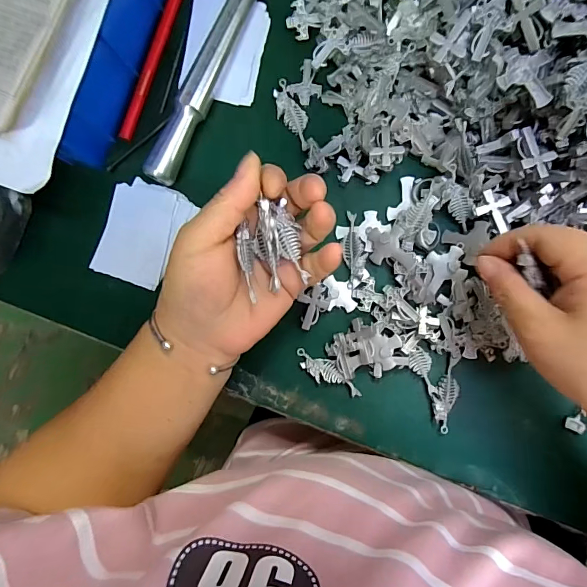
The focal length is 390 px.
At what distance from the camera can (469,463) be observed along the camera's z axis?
11.28 inches

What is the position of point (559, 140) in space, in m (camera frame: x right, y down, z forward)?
(0.174, -0.098, 0.246)

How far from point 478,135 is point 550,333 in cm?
15.5

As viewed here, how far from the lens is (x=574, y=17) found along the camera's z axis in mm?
230

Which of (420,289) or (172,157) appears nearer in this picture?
(420,289)

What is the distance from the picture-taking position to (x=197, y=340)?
0.230 metres

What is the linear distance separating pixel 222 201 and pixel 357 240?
0.124 metres

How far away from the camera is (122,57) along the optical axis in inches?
12.15

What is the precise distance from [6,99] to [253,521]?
251 mm

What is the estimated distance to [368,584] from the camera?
151 millimetres

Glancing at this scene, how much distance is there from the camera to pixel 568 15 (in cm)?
23.1

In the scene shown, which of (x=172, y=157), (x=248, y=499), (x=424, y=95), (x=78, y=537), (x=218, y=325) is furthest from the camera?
(x=172, y=157)

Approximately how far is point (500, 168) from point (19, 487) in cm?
37.0

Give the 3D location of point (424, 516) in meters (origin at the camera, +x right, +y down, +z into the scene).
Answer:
(0.072, 0.121, 0.204)

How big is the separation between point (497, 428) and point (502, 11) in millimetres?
283

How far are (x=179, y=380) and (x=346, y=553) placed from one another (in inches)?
5.16

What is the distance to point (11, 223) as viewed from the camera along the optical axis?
327mm

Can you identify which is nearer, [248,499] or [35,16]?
[248,499]

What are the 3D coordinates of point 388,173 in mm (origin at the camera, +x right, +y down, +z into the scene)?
(75, -91, 302)

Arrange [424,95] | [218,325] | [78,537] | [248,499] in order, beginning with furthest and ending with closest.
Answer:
[424,95] → [218,325] → [248,499] → [78,537]

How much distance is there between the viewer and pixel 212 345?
0.232 m

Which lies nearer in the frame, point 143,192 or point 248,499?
point 248,499

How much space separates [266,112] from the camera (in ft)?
1.047
